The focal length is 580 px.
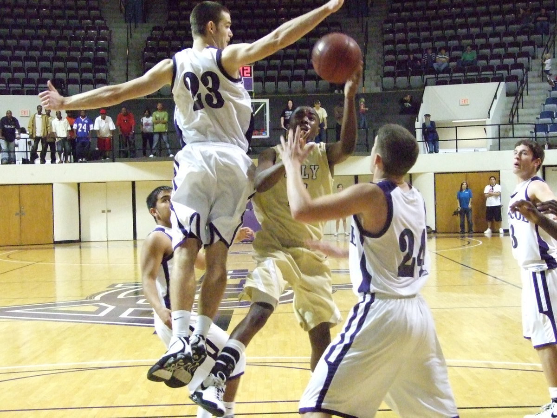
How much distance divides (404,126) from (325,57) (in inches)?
716

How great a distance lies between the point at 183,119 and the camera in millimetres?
3404

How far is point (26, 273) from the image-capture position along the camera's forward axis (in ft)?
39.5

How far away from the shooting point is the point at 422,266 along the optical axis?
2.84 m

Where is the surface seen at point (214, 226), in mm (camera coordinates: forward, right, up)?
(3221, -355, -96)

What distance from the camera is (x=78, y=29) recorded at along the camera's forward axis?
78.1 feet

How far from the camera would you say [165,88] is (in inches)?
851

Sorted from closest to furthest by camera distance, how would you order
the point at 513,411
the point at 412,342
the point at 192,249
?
the point at 412,342 → the point at 192,249 → the point at 513,411

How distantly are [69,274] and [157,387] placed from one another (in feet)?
25.1

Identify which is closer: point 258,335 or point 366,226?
point 366,226

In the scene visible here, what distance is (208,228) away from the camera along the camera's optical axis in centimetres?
323

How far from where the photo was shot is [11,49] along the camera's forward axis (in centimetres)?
2211

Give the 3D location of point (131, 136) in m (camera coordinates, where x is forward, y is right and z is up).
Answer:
(19.58, -4.93, 2.44)

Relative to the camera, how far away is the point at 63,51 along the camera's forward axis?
2255cm

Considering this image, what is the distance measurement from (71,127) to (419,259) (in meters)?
18.7

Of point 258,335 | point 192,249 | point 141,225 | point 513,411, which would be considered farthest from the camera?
point 141,225

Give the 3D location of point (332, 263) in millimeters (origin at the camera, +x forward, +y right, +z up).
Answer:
(12539, 1162, -1162)

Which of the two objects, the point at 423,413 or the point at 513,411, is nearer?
the point at 423,413

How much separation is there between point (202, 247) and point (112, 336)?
3.30 m

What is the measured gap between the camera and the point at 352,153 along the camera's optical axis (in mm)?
3787

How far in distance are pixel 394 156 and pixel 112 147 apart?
17733mm

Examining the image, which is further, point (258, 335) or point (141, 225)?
point (141, 225)

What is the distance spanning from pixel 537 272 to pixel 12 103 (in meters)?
20.3
